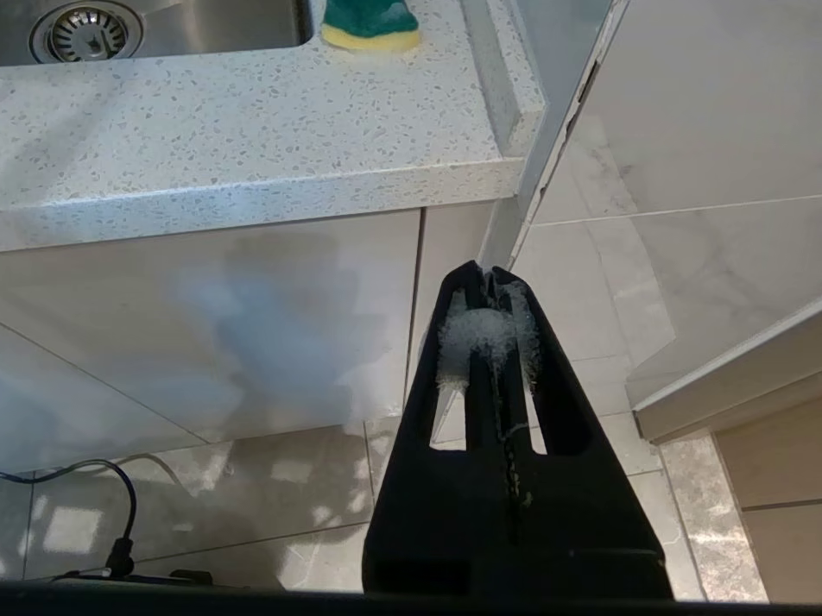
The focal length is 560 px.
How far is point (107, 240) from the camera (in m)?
0.329
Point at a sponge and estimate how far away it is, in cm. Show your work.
Pixel: (370, 23)
Opposite edges: (322, 23), (417, 23)
Apparent size = 417 − 322 = 95 px
Actual size ≈ 5.4 cm
Depth = focal length × actual size ÷ apparent size = 560 × 5.4 ÷ 95 = 31.8 cm
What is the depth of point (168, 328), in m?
0.467
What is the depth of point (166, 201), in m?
0.287
